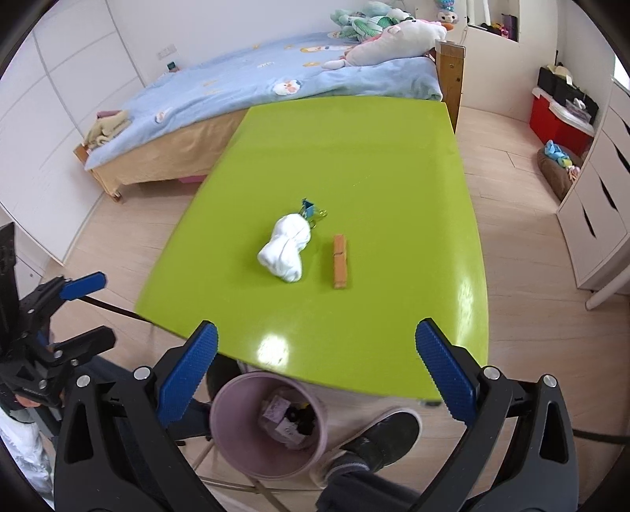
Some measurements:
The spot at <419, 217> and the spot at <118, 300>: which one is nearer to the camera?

the spot at <419, 217>

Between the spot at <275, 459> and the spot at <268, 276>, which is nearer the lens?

the spot at <268, 276>

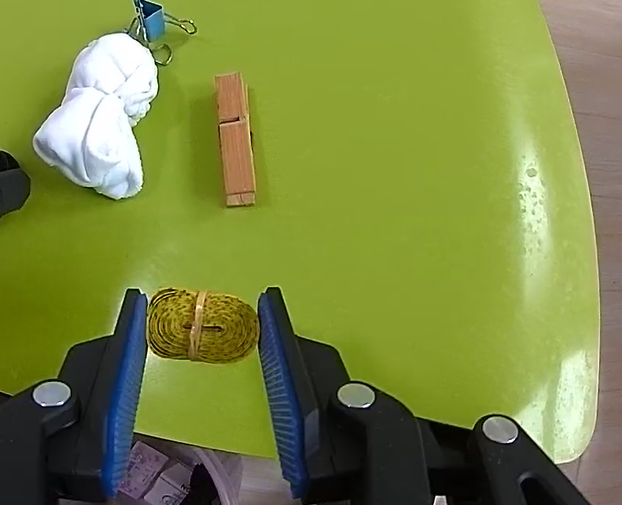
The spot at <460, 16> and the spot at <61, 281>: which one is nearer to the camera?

the spot at <61, 281>

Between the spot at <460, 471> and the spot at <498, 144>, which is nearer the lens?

the spot at <460, 471>

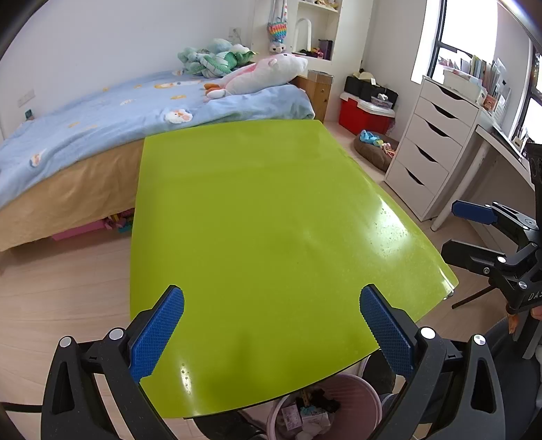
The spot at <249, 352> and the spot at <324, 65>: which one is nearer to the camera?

the spot at <249, 352>

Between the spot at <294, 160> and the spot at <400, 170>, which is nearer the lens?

the spot at <294, 160>

